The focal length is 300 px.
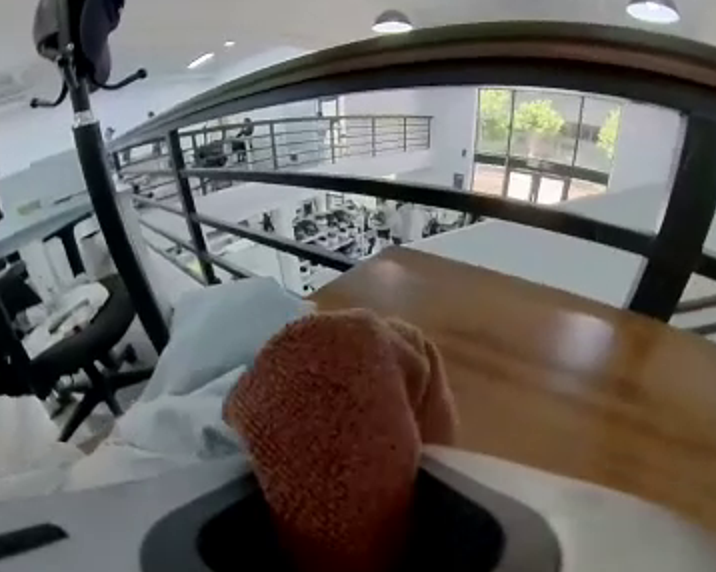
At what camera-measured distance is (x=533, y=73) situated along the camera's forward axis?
0.289 m

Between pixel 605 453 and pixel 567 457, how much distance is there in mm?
29

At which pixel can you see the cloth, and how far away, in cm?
(335, 425), 7.1 cm

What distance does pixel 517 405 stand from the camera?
7.54 inches

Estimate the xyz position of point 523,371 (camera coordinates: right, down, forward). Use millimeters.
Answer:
(130, 66, 218)

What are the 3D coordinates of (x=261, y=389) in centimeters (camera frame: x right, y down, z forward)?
(-2.5, 2.6, 7.2)

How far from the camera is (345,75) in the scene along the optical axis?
44.4 cm

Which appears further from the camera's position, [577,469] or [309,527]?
[577,469]

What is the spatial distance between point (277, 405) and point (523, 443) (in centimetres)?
17.3

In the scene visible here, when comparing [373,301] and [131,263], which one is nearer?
[373,301]

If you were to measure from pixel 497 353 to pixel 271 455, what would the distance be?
0.218 m

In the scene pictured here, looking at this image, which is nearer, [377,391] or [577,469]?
[377,391]

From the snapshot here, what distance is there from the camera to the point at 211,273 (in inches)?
52.96

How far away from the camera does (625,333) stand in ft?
0.803

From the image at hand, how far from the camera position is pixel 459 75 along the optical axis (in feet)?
1.139

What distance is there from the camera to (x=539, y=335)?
253mm

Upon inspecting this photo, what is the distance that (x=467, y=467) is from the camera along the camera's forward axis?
80mm

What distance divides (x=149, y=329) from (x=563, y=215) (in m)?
0.785
